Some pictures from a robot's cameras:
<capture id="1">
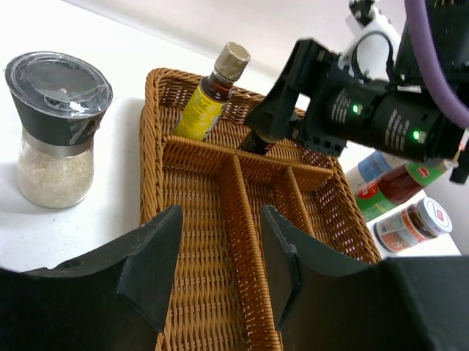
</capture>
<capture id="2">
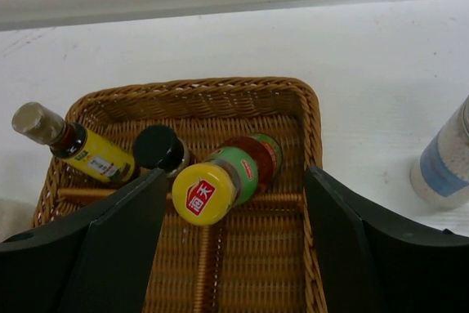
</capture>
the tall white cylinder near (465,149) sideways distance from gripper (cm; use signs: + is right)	+15
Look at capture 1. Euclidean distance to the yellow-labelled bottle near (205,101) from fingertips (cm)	18
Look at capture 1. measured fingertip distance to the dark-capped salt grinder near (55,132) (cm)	13
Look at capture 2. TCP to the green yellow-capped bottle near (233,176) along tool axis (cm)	4
